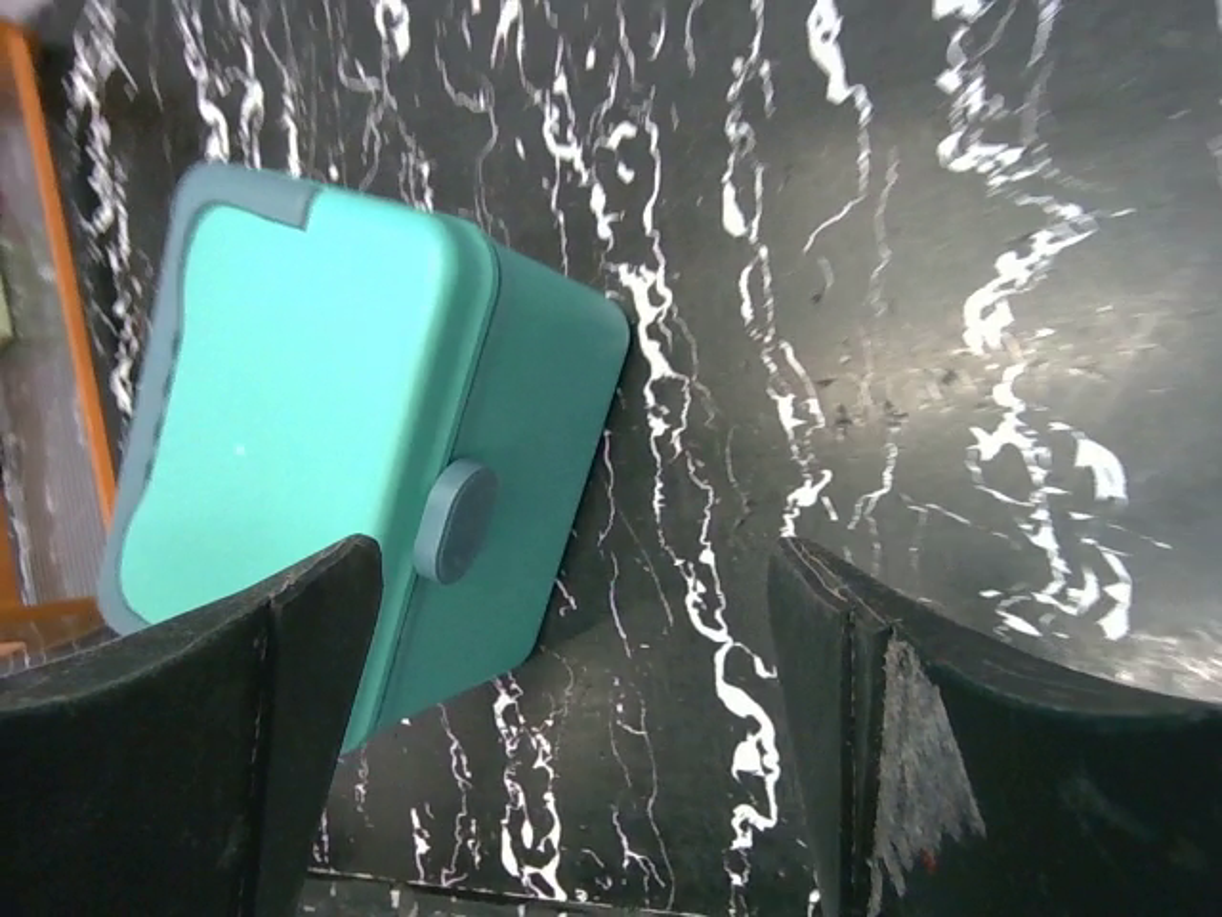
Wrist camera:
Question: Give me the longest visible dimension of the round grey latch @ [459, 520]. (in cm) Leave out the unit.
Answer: 4.6

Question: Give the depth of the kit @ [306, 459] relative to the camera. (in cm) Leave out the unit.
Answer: 27.2

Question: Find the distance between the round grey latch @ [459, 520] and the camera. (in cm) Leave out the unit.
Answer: 27.4

